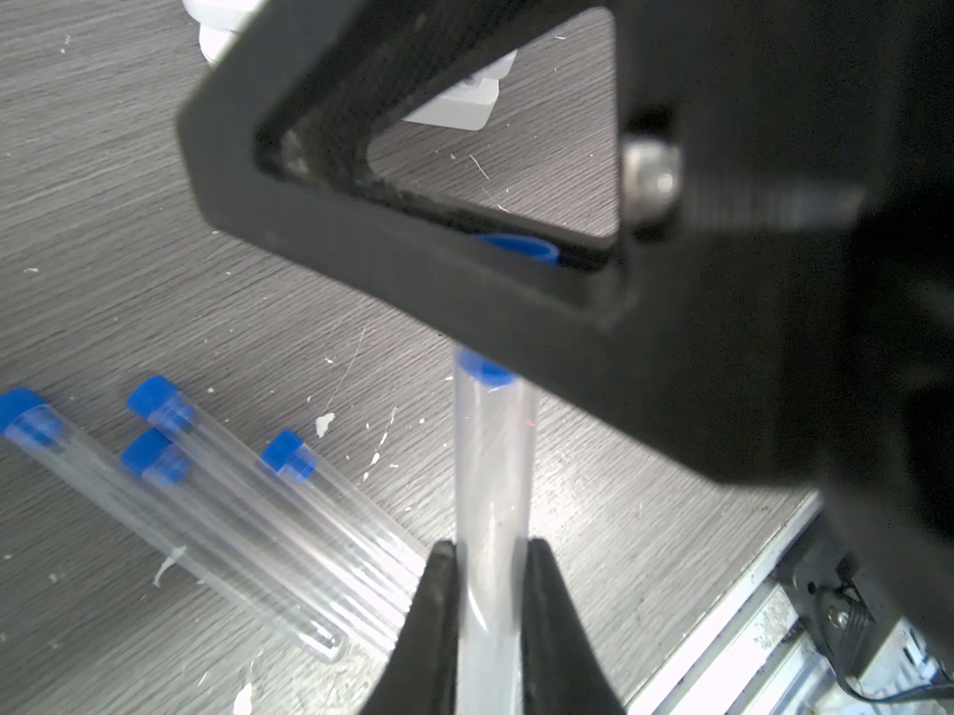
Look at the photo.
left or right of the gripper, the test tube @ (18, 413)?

left

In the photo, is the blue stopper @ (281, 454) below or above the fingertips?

above

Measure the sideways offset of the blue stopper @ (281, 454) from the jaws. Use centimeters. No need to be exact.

8 left

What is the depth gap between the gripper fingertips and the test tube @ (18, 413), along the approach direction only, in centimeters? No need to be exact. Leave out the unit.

6

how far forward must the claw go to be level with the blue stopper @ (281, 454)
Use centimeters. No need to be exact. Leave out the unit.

7

